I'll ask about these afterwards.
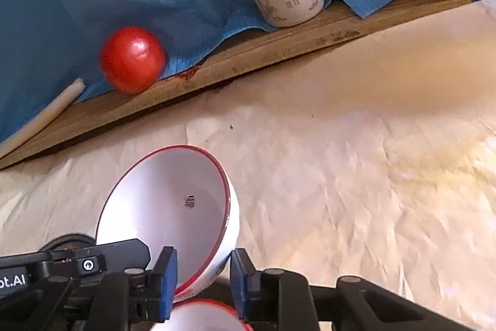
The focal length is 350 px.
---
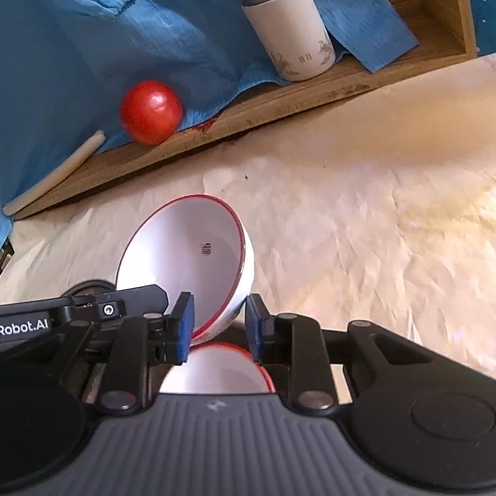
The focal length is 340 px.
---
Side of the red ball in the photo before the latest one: left.
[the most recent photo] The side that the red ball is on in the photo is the left.
